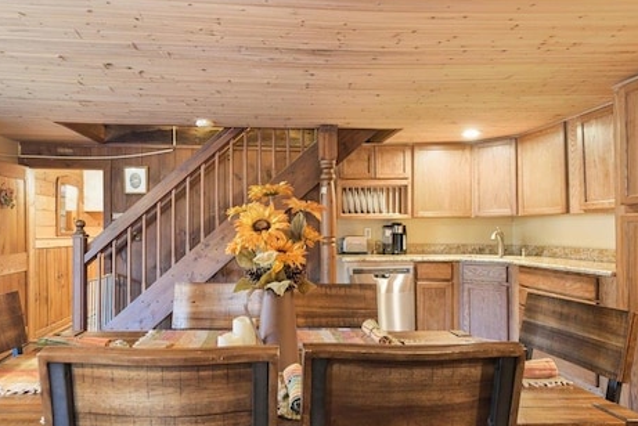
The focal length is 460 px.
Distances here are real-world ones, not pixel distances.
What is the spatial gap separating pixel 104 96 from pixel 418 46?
81.7 inches

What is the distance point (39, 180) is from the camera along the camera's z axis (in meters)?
5.46

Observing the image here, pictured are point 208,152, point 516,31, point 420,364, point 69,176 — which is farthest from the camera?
point 69,176

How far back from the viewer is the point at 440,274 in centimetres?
474

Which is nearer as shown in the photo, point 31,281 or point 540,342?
point 540,342

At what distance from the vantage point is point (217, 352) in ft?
2.65

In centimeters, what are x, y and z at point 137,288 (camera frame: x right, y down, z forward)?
(-176, 73, 426)

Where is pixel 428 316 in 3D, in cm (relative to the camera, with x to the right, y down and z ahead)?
(108, 105, 472)

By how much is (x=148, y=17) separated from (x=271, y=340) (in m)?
1.49

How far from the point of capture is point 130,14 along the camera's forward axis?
1.94 m

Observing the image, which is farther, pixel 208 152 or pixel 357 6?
pixel 208 152

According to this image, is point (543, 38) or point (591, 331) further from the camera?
point (543, 38)

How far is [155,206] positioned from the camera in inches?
156

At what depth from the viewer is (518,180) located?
4835 millimetres

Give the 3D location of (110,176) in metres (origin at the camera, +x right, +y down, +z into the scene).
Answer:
(-2.27, -0.40, 4.80)

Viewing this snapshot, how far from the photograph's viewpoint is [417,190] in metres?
5.15

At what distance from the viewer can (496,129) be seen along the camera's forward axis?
4.58 metres

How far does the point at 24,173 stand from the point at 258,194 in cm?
415

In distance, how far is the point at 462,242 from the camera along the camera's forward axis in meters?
5.45

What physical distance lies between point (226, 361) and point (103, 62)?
2.25 m

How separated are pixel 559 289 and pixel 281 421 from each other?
334 centimetres

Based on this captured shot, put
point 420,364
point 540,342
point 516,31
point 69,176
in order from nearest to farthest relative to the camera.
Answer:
point 420,364
point 540,342
point 516,31
point 69,176

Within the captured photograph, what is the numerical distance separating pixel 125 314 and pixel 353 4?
298 cm
